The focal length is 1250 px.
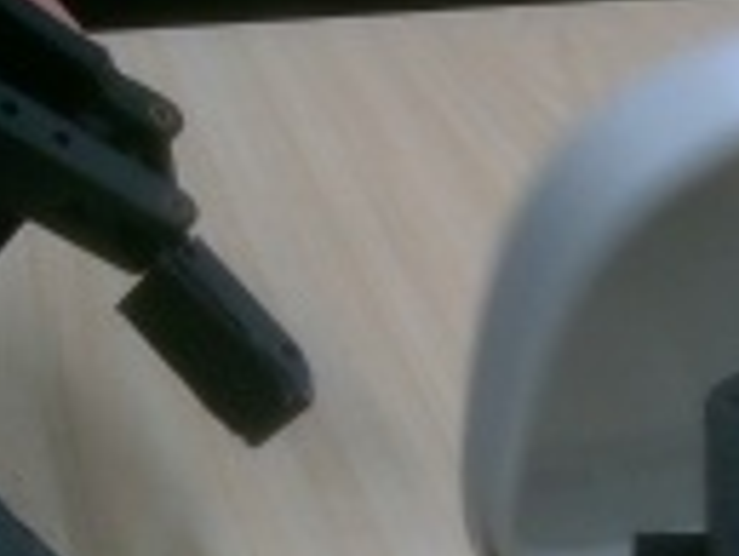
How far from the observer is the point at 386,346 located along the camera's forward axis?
1.177 feet

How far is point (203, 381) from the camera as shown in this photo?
27.7 cm

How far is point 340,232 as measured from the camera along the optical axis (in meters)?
0.403

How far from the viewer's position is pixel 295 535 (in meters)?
0.302

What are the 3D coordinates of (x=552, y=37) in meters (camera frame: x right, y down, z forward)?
(0.076, -0.099, 0.517)

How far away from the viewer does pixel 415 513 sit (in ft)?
1.009

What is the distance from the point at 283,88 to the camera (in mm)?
473

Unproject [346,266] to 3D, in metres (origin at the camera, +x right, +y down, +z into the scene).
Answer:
(-0.005, -0.003, 0.388)

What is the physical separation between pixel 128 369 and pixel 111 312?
26mm

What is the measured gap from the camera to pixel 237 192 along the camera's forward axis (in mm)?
419

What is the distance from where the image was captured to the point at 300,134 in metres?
0.448

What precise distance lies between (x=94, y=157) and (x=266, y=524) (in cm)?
9.5

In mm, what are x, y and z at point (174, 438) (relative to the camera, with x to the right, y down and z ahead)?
(-46, 40, 330)

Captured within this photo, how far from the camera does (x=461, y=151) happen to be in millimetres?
442

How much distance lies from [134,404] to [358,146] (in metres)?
0.142
